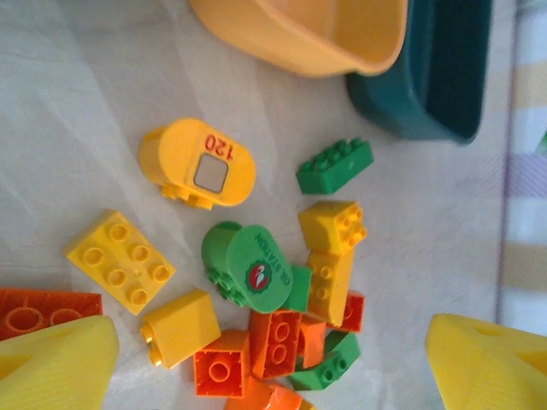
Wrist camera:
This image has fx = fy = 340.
If the camera were level and pointing due north, would the yellow lego brick @ (x=175, y=330) be toward the west or east?
=> west
To move the view from the yellow lego brick @ (x=175, y=330) over to the red-orange lego @ (x=29, y=311), should the frame pan left or right?
=> left
Which thirds line could the red-orange lego @ (x=29, y=311) reach without crossing the centre of the frame: right or left?
=> left
